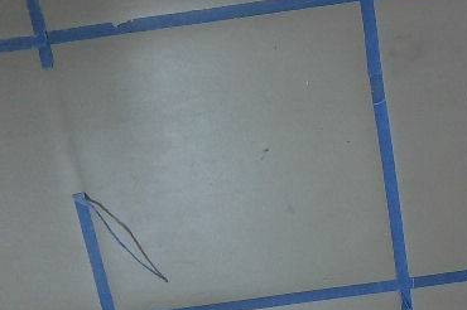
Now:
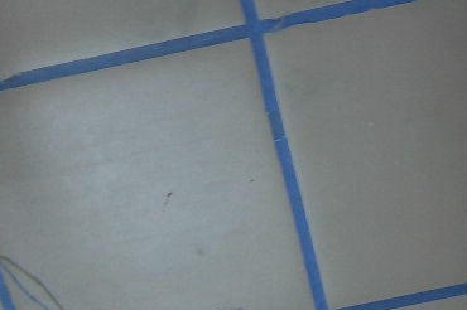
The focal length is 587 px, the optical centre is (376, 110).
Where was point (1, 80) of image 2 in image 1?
[115, 24]
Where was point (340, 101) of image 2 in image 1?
[440, 69]
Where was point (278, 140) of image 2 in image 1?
[376, 104]
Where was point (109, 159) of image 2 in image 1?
[211, 111]
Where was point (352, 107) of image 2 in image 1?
[452, 76]
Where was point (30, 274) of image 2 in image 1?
[120, 220]
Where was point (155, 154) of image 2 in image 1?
[257, 109]
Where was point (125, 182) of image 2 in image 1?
[224, 135]
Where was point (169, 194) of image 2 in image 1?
[265, 150]
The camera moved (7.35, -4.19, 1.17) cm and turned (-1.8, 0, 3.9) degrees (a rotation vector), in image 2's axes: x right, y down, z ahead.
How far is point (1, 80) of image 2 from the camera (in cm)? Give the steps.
In image 1: (115, 24)
Lens distortion: small
With the camera's turn undone = (115, 24) rotated by (1.8, 0, -3.9) degrees = (108, 23)
Parallax in x = 108 − 1 = 107 px
Pixels from centre = 108 − 376 = -268 px
Depth = (focal length × move right − pixels from centre × move ahead) / parallax = (587 × 7.35 − (-268) × 1.17) / 107 = (4314.45 − (-313.56)) / 107 = 4628.01 / 107 = 43.3 cm
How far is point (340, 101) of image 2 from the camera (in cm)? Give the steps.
In image 1: (440, 69)
Lens distortion: small
With the camera's turn undone = (440, 69) rotated by (1.8, 0, -3.9) degrees = (437, 46)
Parallax in x = 437 − 340 = 97 px
Pixels from centre = 437 − 376 = 61 px
Depth = (focal length × move right − pixels from centre × move ahead) / parallax = (587 × 7.35 − 61 × 1.17) / 97 = (4314.45 − 71.37) / 97 = 4243.08 / 97 = 43.7 cm
